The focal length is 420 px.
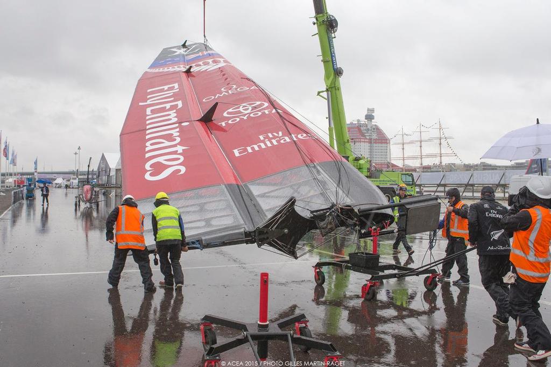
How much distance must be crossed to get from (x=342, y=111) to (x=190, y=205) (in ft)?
41.3

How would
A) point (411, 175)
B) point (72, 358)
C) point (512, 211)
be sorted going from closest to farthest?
point (72, 358) < point (512, 211) < point (411, 175)

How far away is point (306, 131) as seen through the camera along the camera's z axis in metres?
7.23

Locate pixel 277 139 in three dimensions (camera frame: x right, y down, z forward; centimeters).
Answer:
(3, -69, 660)

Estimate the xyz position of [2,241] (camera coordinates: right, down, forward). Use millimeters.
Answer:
(-7268, 1543, 11125)

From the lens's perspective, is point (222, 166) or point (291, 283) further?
point (291, 283)

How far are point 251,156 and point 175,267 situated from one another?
7.10ft

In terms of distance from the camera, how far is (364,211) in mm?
5480

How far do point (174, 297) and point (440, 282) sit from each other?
477 centimetres

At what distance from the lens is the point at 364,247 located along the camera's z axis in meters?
11.6

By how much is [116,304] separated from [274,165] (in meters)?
3.00

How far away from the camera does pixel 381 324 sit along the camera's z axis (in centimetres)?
537

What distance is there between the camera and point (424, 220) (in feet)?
17.9

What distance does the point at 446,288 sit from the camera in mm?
7258

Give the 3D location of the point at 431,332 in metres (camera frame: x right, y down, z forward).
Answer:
(1.93, 1.84, 5.15)

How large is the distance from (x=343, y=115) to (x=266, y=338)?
46.8 feet

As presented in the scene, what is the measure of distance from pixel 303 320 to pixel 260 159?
259 centimetres

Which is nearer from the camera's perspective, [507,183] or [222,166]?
[222,166]

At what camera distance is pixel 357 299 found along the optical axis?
6.49m

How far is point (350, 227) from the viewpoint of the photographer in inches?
223

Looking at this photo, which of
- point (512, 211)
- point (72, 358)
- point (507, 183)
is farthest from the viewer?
point (507, 183)

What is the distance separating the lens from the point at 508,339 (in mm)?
5012

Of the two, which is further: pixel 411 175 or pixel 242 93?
pixel 411 175
